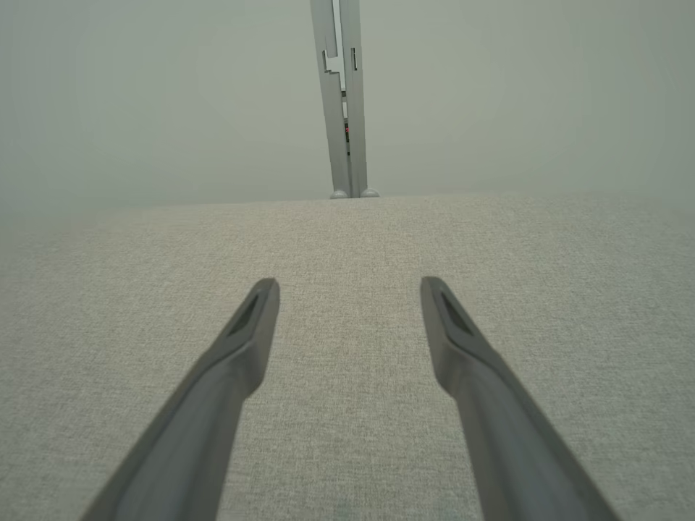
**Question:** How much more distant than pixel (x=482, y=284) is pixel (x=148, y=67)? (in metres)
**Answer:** 0.346 metres

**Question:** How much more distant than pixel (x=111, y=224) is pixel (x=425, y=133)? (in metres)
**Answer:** 0.236 metres

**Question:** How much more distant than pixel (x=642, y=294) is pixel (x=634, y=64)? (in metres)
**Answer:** 0.291 metres

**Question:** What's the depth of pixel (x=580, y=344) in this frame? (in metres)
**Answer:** 0.225 metres

